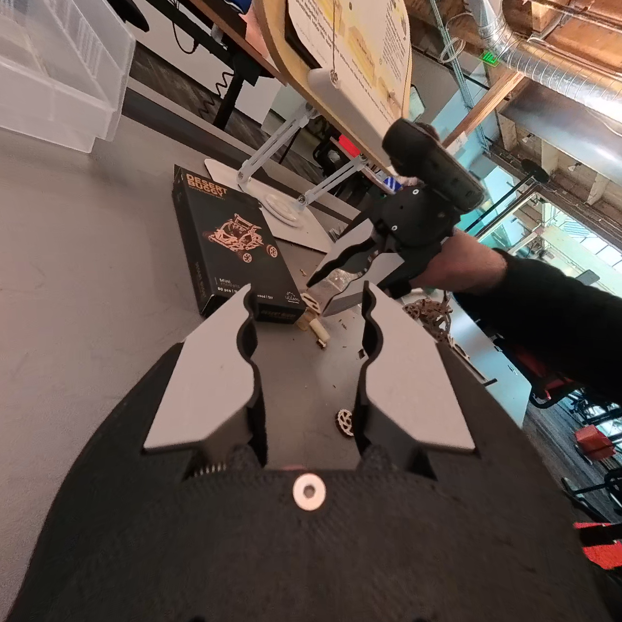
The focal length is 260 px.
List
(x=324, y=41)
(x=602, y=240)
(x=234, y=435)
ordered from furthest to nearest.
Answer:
(x=602, y=240) > (x=324, y=41) > (x=234, y=435)

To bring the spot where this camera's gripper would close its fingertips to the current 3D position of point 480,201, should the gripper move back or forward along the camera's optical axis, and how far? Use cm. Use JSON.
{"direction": "forward", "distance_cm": 9.0}

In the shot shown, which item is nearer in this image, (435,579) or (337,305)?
(435,579)

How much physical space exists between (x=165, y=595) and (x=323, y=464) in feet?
0.507

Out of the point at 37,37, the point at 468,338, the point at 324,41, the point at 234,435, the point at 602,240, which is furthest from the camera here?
the point at 602,240

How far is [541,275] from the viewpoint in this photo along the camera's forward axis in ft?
0.974

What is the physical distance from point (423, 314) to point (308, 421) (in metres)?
0.353

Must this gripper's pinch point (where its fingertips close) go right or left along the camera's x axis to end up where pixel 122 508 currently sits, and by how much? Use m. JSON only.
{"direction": "left", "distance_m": 0.036}

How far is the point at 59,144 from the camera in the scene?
21.9 centimetres

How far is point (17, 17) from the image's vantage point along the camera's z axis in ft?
1.012

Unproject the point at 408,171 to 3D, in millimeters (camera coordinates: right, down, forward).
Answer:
(73, -105, 197)

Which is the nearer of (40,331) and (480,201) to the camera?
(40,331)

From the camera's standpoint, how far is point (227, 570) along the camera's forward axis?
4.0 centimetres

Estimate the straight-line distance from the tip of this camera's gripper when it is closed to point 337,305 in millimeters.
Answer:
130

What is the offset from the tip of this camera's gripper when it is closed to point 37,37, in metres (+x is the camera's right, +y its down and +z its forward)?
(-0.308, -0.293, 0.143)

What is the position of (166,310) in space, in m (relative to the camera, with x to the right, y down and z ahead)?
(-0.100, 0.000, 0.181)

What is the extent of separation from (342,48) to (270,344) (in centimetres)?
33.7

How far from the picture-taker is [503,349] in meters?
2.085

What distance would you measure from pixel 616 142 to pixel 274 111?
4.830 metres

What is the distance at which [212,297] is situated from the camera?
0.609ft

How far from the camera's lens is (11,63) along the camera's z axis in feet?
0.555

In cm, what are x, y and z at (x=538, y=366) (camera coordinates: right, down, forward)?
(163.2, 39.7, 187.4)

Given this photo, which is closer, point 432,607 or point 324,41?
point 432,607

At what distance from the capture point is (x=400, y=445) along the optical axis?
2.52 inches

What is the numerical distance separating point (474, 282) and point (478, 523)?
0.309 metres

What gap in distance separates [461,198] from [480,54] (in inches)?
249.07

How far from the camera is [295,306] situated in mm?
240
